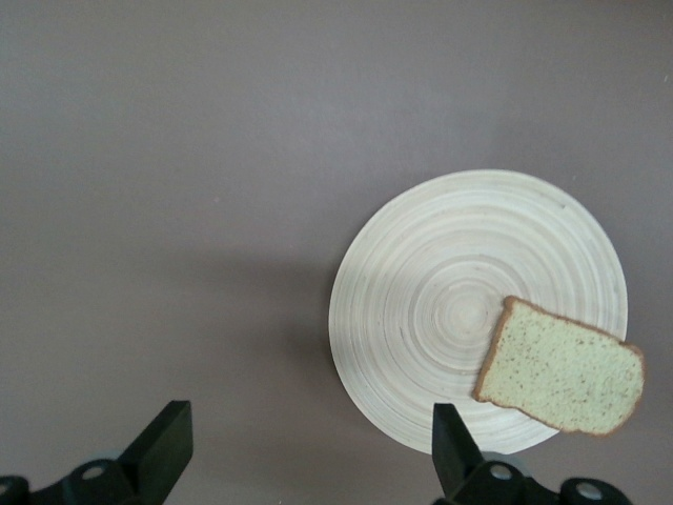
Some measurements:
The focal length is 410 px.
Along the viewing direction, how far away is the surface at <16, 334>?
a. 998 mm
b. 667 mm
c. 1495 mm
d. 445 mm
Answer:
d
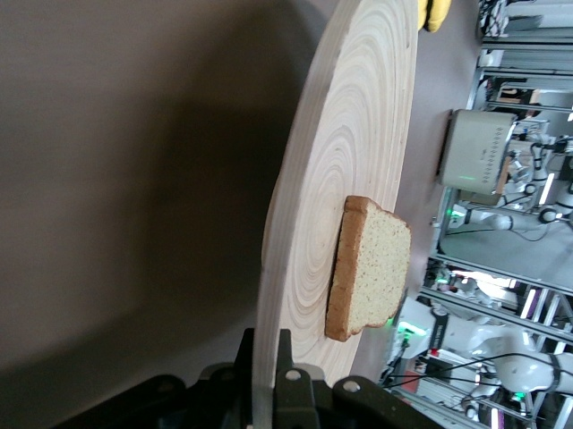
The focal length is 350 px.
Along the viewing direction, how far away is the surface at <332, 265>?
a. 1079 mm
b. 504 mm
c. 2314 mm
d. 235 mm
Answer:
d
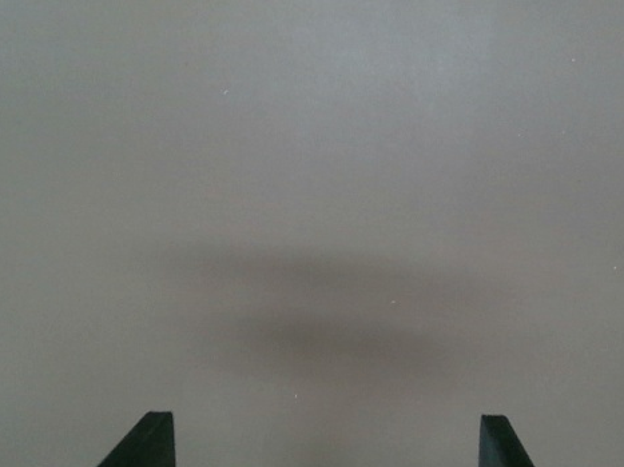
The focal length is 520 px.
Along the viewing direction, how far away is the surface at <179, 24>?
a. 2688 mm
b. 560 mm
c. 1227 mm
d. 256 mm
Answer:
b
